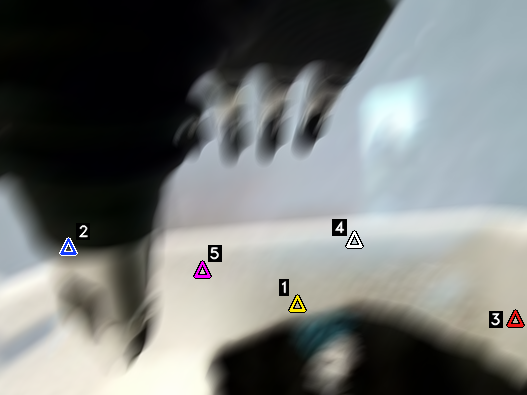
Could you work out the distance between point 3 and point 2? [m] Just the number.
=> 0.275
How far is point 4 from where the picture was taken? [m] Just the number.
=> 0.230
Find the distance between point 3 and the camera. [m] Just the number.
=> 0.187
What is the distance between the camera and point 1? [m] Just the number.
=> 0.258
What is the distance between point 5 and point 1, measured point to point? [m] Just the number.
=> 0.101
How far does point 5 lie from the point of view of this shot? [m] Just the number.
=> 0.268
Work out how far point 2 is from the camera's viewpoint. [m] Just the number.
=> 0.056
